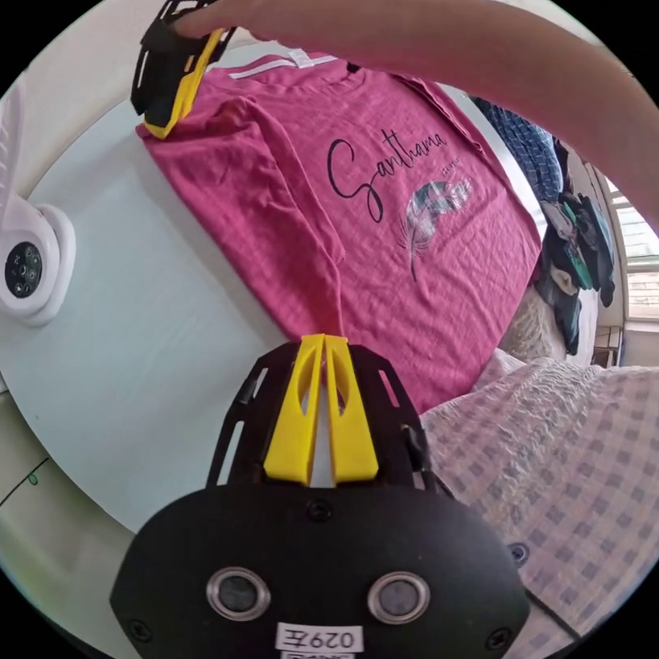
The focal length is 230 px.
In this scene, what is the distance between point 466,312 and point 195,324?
0.33 meters

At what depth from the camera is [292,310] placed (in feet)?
0.69

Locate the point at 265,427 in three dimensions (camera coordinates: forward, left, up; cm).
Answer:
(7.1, 2.2, -3.3)

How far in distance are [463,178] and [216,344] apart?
41.4cm

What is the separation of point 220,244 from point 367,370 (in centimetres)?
17.2

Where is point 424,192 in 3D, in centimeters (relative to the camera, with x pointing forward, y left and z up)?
(25.0, -12.3, 17.8)

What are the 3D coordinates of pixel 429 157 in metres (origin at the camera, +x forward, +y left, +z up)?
(0.252, -0.143, 0.248)

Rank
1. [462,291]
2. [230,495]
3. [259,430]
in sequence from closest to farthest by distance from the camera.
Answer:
[230,495] → [259,430] → [462,291]

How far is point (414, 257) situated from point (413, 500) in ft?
0.82

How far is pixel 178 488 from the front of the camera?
0.20 m

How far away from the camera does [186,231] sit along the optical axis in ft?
0.58

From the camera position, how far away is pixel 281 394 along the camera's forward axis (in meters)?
0.08

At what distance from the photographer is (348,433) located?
71mm

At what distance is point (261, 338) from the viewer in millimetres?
210

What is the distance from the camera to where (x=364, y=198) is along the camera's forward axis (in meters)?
0.22

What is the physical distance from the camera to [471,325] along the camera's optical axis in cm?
28.7

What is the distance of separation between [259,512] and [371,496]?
0.03 m

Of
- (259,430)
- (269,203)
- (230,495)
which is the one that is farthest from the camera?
(269,203)

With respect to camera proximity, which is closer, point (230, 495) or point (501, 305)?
point (230, 495)

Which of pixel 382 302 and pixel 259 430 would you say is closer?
pixel 259 430

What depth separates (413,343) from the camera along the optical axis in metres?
0.25

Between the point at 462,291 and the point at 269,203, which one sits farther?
the point at 462,291
